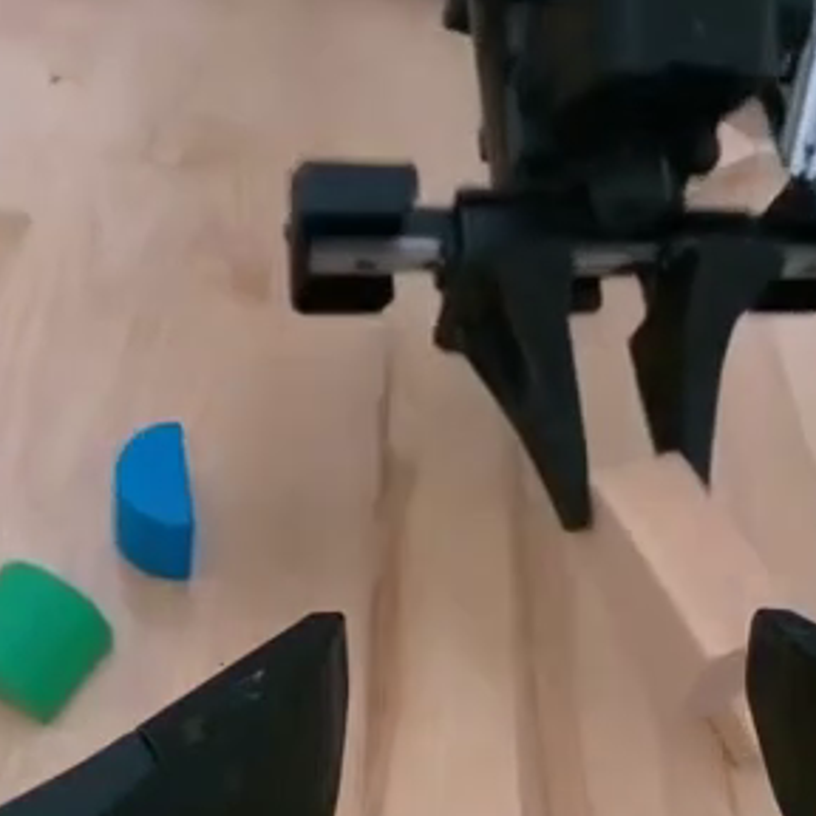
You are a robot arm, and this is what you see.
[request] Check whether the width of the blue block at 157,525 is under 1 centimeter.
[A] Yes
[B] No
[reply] B
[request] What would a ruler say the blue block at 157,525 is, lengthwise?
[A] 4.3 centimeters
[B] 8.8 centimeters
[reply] A
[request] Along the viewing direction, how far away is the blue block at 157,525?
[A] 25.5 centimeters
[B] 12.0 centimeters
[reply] A
